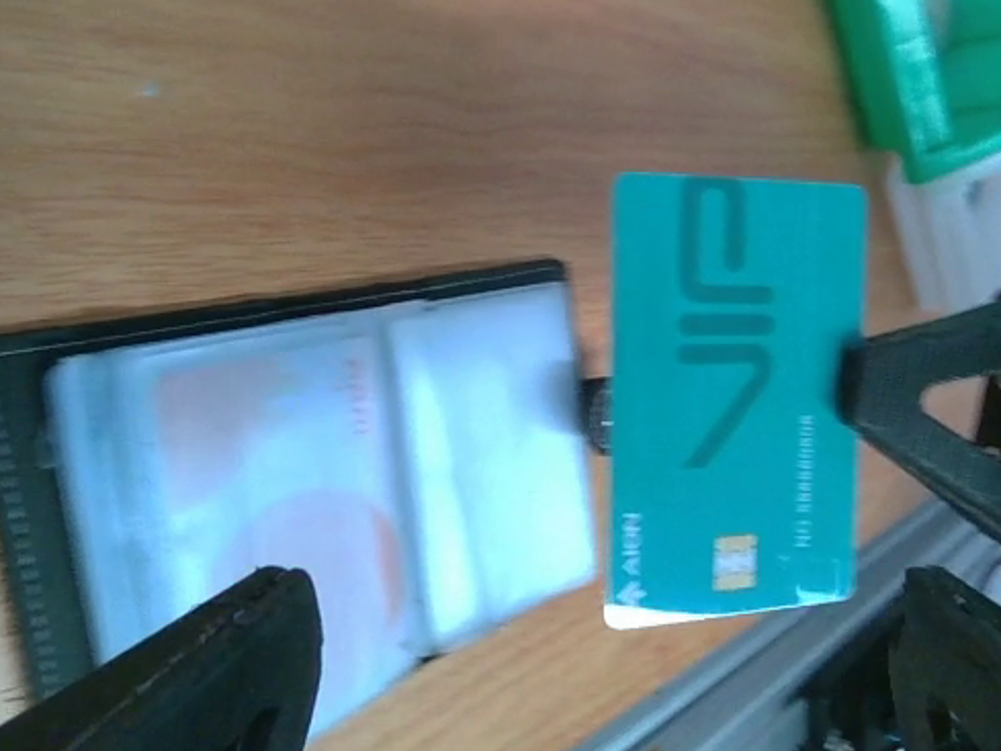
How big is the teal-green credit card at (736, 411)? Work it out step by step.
Actual size ≈ 8.3 cm
Opposite edges: (732, 613), (741, 179)
Apparent size = √((741 − 732)² + (613 − 179)²) = 434 px
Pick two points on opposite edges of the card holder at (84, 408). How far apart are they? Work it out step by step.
Actual size ≈ 14.3 cm
Opposite edges: (4, 552), (584, 472)
Apparent size = √((584 − 4)² + (552 − 472)²) = 585 px
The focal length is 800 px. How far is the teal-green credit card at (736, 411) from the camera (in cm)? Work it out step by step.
Distance = focal length × actual size ÷ apparent size = 800 × 8.3 ÷ 434 = 15.3 cm
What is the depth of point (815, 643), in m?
0.407
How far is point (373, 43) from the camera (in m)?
0.203
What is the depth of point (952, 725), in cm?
7.9
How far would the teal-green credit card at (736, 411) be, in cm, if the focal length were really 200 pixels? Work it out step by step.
Distance = focal length × actual size ÷ apparent size = 200 × 8.3 ÷ 434 = 3.8 cm
